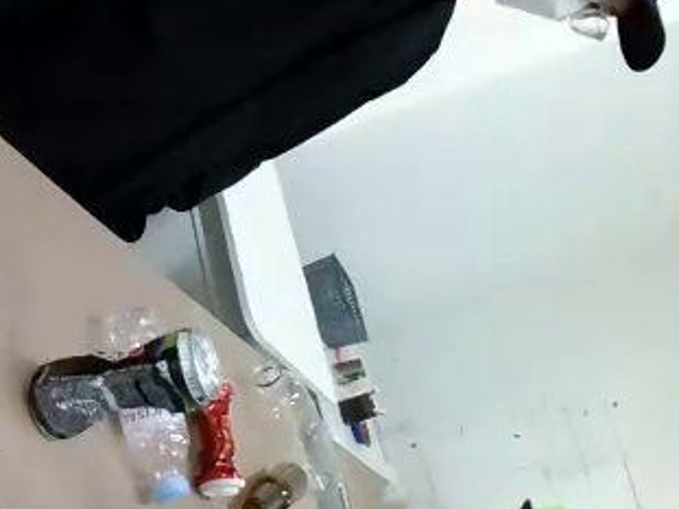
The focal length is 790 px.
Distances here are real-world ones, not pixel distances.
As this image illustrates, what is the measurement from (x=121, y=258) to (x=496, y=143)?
2.290 metres

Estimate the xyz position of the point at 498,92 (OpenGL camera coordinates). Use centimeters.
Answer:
(54.7, 55.7, -263.9)

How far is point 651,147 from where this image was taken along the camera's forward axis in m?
3.013

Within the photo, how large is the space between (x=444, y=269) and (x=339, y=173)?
100.6 cm

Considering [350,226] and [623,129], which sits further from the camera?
[350,226]

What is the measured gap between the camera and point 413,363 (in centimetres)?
403.4

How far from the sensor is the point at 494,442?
3767 mm

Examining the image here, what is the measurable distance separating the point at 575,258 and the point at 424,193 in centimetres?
110.8

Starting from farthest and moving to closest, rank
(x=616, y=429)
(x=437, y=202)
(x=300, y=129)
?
(x=616, y=429)
(x=437, y=202)
(x=300, y=129)

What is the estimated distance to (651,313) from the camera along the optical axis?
3.725m

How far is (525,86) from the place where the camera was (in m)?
2.618

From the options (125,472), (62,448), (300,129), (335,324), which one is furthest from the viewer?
(335,324)

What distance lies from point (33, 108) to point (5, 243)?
243 mm

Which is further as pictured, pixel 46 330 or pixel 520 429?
pixel 520 429

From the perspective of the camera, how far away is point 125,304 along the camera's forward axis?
2.501 ft

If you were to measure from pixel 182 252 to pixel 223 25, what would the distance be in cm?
100.8

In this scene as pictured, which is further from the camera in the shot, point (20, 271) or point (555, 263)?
point (555, 263)

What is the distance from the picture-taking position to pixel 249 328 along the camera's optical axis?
1312 mm

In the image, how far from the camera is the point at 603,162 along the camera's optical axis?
3.094 m

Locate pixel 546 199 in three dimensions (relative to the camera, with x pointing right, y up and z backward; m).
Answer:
(0.886, 0.242, -3.302)

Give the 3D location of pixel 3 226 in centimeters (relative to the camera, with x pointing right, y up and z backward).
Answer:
(-25.7, 2.6, -57.0)

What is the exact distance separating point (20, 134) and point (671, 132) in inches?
107.68

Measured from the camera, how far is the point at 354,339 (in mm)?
2514
